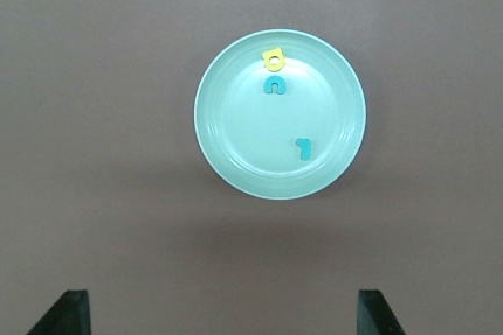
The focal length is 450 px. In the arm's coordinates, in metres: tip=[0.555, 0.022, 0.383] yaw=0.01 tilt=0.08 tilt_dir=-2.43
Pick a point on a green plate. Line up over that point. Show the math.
Green plate: pixel (280, 118)
Going straight down, the gripper lands at: (266, 135)
Error right in the picture ≈ 0.016 m
Error up in the picture ≈ 0.020 m
Picture right, in the arm's axes = (cos(yaw), sin(yaw)) = (cos(0.01), sin(0.01)) = (1.000, 0.010)
Picture up, in the arm's axes = (-sin(yaw), cos(yaw)) = (-0.010, 1.000)
Move = error right * picture right + error up * picture up = 0.016 * (1.000, 0.010) + 0.020 * (-0.010, 1.000) = (0.016, 0.020) m
Goal = tip + move = (0.555, 0.022) + (0.016, 0.020) = (0.571, 0.042) m
Length of the move = sqrt(0.016^2 + 0.020^2) = 0.026 m
Lined up to begin with (within 0.02 m)? 0.026 >= 0.02, so no
